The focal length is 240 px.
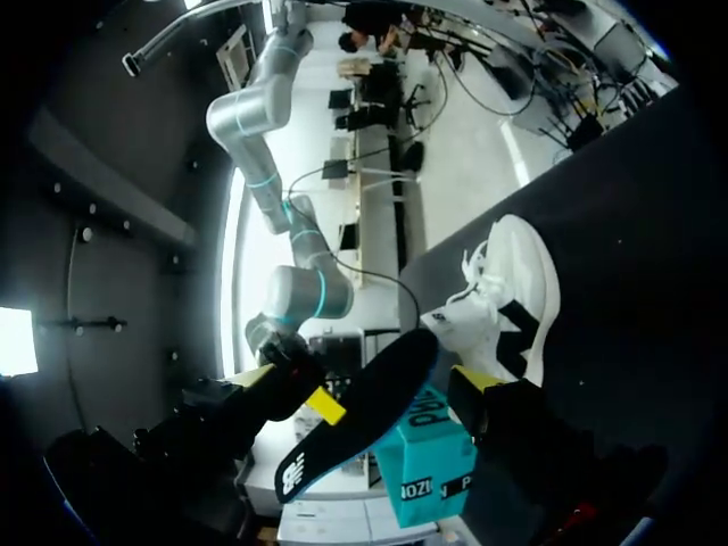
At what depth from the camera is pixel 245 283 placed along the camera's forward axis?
3.075 metres

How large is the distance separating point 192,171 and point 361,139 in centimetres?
278.7

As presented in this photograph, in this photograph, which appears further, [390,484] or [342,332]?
[342,332]

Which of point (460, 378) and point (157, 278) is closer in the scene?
point (460, 378)

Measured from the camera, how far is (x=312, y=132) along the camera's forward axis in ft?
11.309

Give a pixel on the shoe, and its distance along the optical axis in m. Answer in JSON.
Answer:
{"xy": [512, 308], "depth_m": 0.244}

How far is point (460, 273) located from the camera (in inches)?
19.49

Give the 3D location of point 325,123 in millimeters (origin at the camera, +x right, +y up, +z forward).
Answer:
(-672, 2697, 3494)

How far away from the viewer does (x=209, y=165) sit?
9.490 ft

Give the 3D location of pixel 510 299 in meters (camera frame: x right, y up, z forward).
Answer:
(0.173, -0.024, 0.247)

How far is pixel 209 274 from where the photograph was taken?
2753 mm

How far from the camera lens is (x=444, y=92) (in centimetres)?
176.4

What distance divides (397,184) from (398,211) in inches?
17.58

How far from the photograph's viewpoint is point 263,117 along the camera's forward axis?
14.62 inches

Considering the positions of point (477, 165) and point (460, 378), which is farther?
point (477, 165)

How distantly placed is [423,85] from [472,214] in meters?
1.948

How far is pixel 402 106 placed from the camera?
2562 mm

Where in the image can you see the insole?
[364, 411]

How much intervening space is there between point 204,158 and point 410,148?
3151 millimetres
